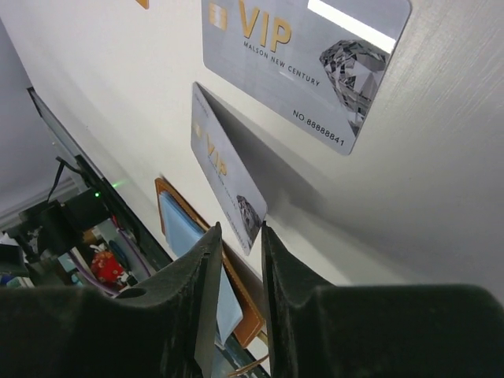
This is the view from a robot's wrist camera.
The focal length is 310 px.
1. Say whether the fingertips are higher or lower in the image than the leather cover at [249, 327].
higher
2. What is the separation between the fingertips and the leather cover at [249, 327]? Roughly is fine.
roughly 15 cm
